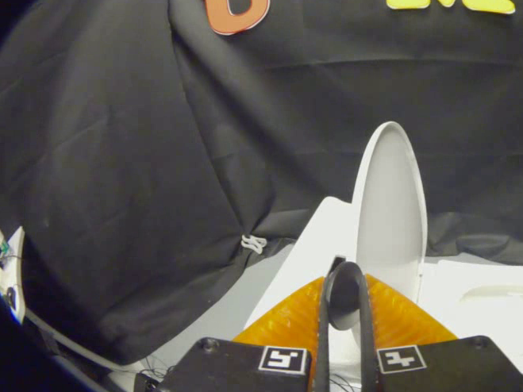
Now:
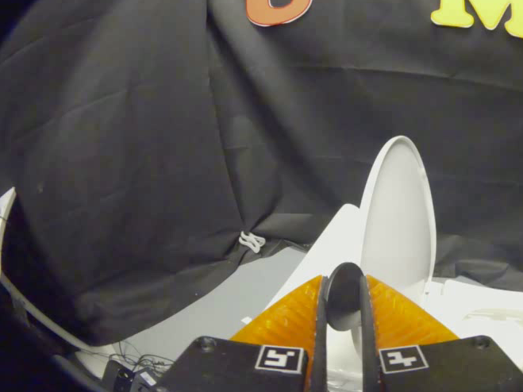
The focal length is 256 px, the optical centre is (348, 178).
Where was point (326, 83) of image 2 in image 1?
[297, 81]
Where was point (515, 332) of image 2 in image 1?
[521, 308]
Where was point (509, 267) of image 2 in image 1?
[510, 239]
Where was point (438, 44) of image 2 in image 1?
[399, 28]
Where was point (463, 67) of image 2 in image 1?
[428, 46]
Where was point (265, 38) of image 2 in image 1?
[231, 46]
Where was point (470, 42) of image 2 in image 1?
[430, 22]
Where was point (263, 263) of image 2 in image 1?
[268, 263]
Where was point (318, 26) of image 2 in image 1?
[280, 27]
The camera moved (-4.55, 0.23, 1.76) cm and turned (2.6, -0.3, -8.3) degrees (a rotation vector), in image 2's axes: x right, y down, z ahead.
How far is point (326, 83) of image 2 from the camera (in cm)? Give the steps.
In image 1: (297, 81)
Lens distortion: too large to triangulate
Estimated depth ≈ 86.1 cm
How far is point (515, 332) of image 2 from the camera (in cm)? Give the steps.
In image 1: (521, 308)
Lens distortion: too large to triangulate
Estimated depth ≈ 42.5 cm
